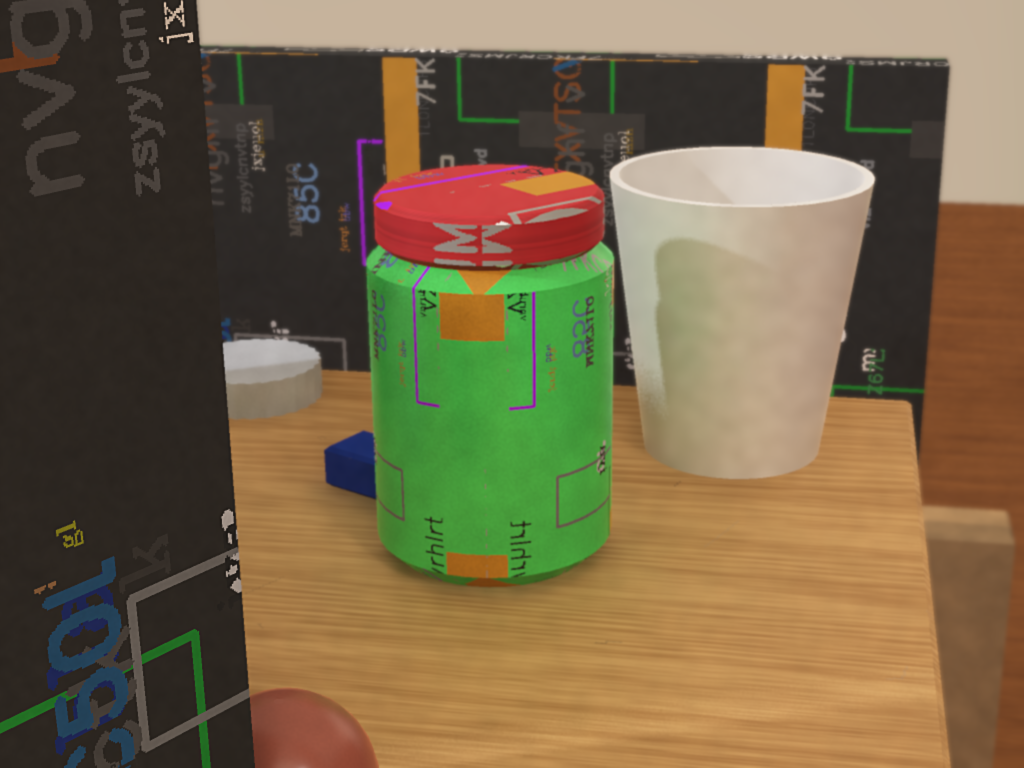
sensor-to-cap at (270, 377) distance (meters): 0.601
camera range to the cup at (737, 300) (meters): 0.515
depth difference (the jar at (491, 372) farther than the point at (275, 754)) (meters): 0.114
